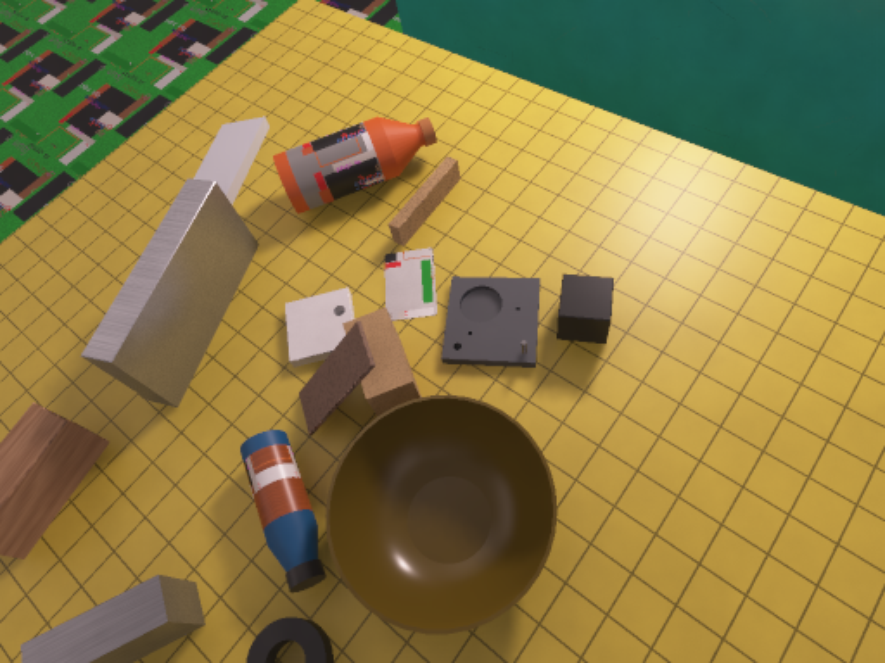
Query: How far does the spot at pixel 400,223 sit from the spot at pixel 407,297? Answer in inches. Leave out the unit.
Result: 3.2
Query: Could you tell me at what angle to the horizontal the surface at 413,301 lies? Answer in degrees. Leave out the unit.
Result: 0
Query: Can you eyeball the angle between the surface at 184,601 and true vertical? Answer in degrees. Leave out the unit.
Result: 0
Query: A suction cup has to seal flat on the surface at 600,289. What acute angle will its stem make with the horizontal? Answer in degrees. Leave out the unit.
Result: 90
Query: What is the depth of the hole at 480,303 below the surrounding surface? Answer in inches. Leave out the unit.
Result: 0.3
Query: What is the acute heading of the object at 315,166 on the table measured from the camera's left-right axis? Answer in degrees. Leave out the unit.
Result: 20
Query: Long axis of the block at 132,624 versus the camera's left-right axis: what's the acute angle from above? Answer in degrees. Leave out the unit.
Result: 26
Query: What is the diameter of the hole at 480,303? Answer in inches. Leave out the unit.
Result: 1.7
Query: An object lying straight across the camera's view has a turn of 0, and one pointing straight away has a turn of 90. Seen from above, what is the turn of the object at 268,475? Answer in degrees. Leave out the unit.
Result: 65
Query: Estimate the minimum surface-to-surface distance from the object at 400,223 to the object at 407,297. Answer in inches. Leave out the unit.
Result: 0.3
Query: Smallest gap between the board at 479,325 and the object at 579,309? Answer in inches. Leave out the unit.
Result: 0.7
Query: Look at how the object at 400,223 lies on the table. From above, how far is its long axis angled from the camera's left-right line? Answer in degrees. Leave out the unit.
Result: 55
